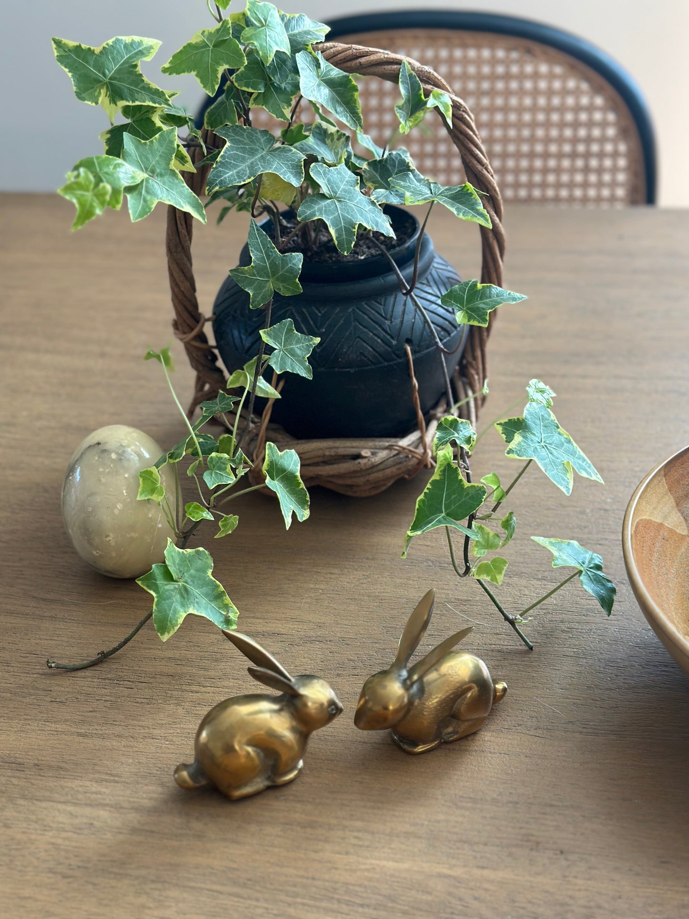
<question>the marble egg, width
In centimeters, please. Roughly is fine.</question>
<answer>Approximately 6cm</answer>
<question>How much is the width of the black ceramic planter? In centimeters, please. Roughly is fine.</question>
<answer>Approximately 14cm</answer>
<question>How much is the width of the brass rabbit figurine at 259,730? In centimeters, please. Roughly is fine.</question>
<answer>Approximately 7cm</answer>
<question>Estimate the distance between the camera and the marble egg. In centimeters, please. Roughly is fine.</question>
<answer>Approximately 72cm</answer>
